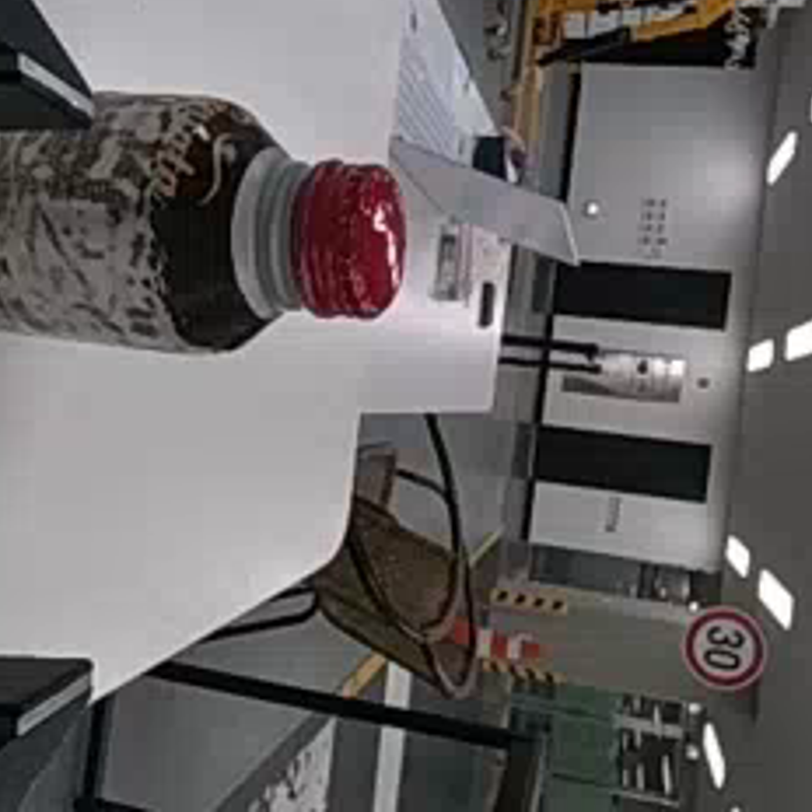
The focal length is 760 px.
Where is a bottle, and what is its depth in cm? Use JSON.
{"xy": [138, 232], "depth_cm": 16.8}
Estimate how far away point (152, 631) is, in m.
0.343
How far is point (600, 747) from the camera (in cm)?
735.5
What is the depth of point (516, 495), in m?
8.311
